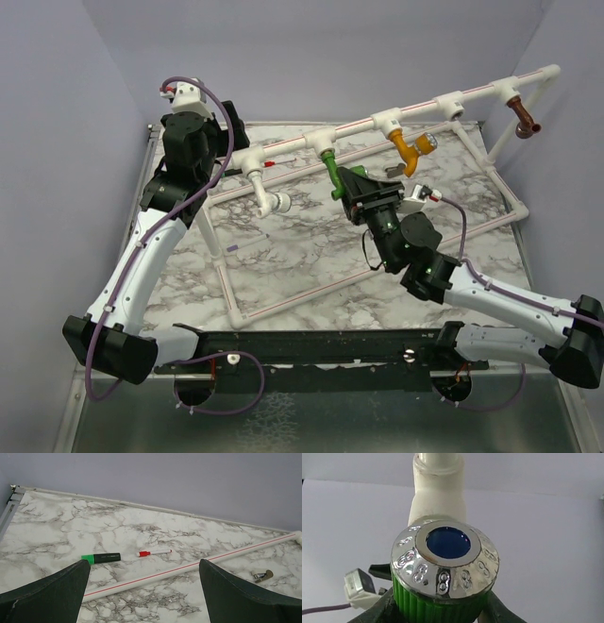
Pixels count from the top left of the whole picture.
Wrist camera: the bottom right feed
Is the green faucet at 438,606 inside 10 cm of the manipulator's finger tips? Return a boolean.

true

